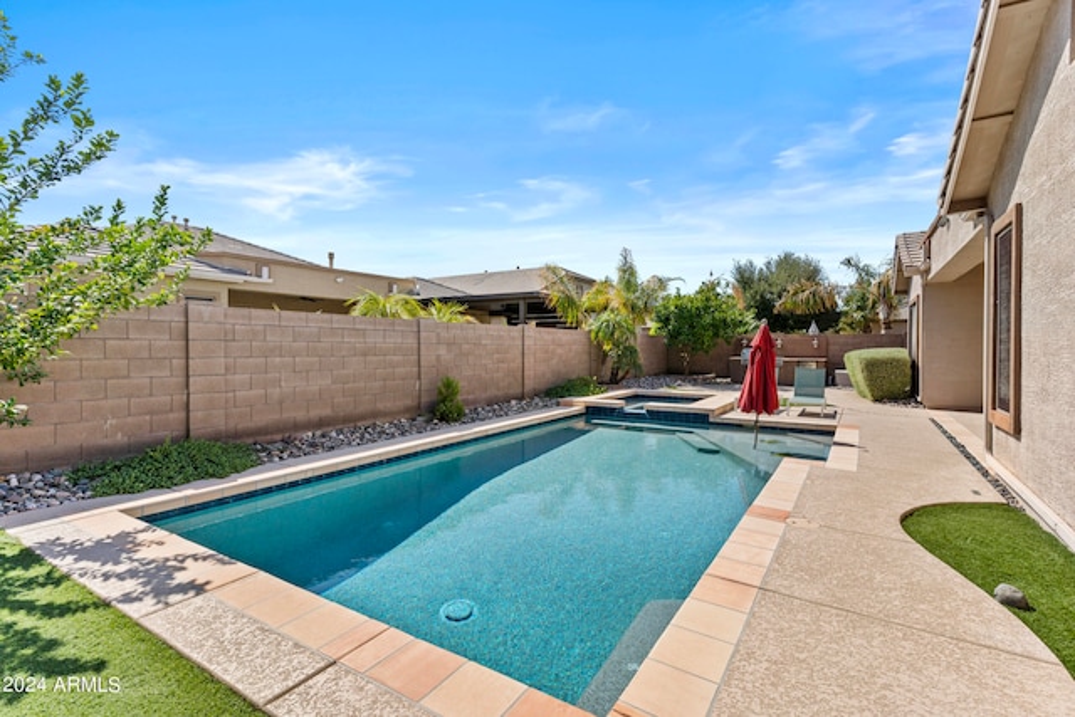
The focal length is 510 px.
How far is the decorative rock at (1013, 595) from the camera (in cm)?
325.6
